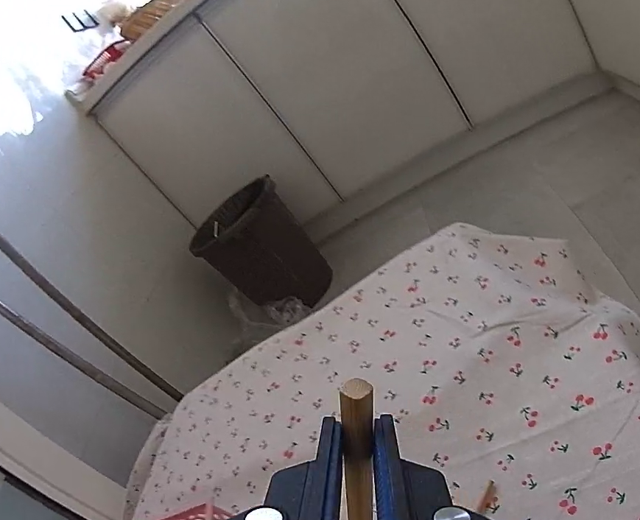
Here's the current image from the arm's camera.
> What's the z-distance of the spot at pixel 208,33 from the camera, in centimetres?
~100.3 cm
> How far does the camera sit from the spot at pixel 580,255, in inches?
~27.9 in
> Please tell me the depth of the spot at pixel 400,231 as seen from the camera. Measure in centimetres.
~113.5 cm
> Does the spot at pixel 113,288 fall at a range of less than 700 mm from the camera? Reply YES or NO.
NO
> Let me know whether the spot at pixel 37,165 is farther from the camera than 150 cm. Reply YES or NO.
NO
